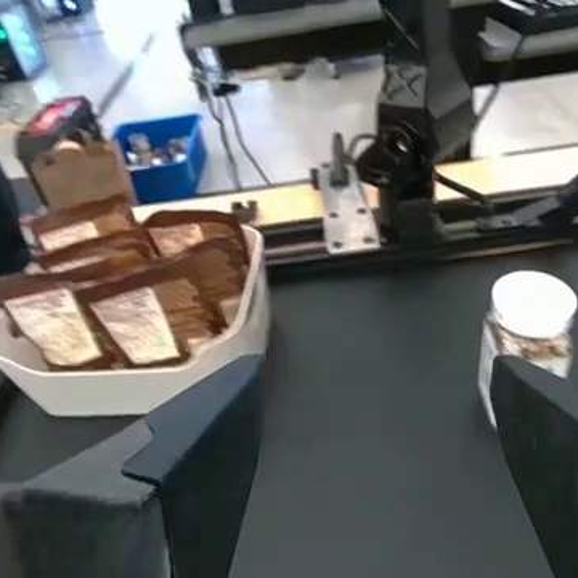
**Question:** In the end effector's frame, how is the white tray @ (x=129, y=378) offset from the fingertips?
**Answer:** 0.155 meters to the left, 0.125 meters down, 0.227 meters forward.

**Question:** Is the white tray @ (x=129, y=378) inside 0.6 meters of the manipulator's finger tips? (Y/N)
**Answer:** Y.

